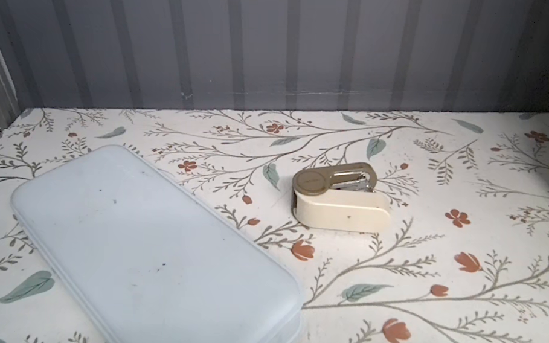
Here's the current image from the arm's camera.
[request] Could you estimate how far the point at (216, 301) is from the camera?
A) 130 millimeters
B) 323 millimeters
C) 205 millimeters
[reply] C
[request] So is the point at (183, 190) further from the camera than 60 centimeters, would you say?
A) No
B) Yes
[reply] A
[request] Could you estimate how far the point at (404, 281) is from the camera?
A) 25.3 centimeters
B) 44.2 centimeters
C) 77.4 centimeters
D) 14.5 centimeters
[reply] A
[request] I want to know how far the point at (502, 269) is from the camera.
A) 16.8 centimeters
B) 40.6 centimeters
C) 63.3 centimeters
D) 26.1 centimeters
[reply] D
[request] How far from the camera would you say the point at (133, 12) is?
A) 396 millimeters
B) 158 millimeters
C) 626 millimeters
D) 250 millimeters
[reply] A
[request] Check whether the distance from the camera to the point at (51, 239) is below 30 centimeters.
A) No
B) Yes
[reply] B
